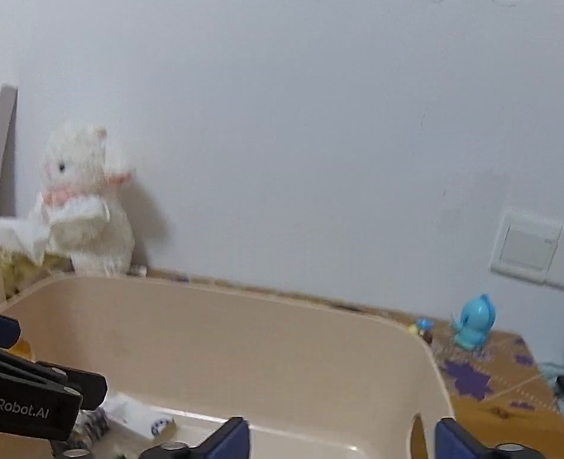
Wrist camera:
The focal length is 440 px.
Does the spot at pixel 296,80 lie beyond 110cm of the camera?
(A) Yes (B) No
B
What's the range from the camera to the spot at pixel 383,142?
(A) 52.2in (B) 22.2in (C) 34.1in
B
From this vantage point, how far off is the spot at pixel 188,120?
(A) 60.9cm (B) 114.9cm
A
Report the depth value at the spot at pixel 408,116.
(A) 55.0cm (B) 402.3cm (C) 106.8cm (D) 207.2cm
A
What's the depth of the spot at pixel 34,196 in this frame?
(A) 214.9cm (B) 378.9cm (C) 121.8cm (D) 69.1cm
D
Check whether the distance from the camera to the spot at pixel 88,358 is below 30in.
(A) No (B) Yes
B
